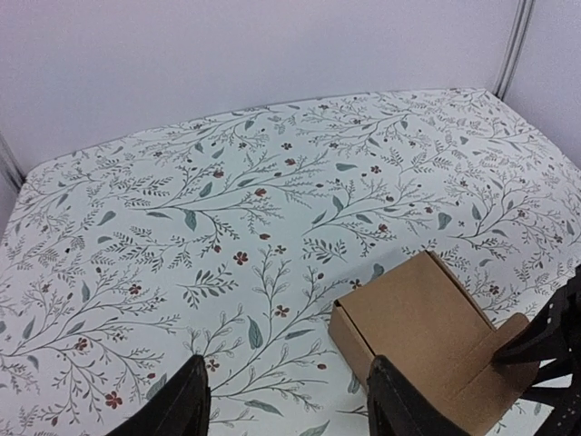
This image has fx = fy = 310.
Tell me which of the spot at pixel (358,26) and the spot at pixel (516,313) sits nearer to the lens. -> the spot at pixel (516,313)
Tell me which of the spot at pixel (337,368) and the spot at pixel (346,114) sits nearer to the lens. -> the spot at pixel (337,368)
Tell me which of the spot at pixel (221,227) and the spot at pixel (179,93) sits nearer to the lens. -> the spot at pixel (221,227)
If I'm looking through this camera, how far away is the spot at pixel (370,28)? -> approx. 50.2 cm
